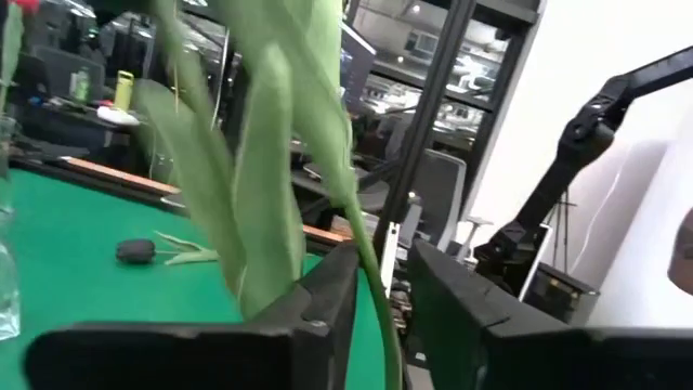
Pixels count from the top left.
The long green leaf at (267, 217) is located 3.7 cm from the end effector's fingertips.
